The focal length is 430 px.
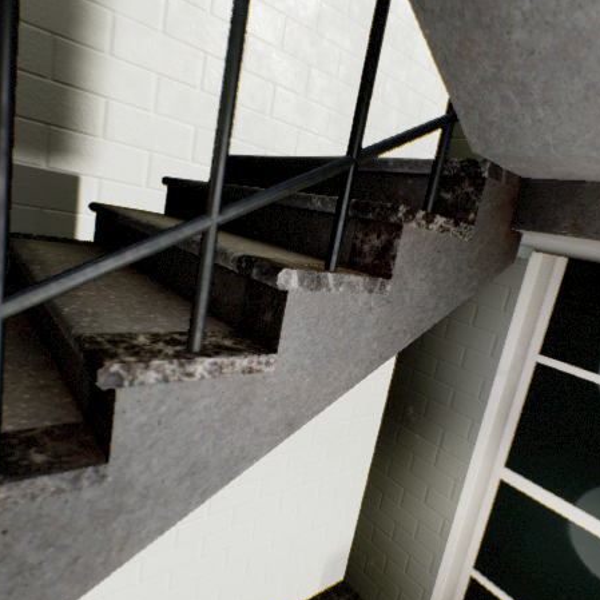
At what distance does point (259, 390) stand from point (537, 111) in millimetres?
812

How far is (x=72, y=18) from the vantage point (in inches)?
70.6

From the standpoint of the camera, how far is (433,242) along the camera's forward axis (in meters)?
1.09

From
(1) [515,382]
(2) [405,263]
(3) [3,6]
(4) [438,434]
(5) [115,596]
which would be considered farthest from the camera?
(4) [438,434]

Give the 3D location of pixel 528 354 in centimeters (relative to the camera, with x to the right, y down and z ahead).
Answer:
(162, 39, 290)

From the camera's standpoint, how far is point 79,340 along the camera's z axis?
0.78 meters

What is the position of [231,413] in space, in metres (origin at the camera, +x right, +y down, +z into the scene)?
(-0.13, 0.22, 0.84)

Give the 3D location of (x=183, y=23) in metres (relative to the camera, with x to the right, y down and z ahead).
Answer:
(-0.52, -1.25, 2.03)

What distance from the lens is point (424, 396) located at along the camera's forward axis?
3.38 metres

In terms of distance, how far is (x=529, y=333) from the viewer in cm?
285

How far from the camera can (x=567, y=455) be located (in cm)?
269

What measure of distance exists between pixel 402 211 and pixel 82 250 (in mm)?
1288

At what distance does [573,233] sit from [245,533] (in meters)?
2.93

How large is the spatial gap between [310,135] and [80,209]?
132cm

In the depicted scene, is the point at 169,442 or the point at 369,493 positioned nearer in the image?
the point at 169,442

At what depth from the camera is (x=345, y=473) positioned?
3.62 meters

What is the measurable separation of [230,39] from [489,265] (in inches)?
37.6

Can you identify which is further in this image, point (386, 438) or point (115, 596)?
point (386, 438)

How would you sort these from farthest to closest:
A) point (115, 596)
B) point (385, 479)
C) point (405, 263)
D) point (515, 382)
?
point (385, 479) → point (515, 382) → point (115, 596) → point (405, 263)

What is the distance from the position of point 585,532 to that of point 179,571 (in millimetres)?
2655

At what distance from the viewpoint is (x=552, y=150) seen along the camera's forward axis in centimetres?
93

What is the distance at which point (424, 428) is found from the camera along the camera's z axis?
337 cm

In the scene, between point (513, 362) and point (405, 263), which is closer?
point (405, 263)
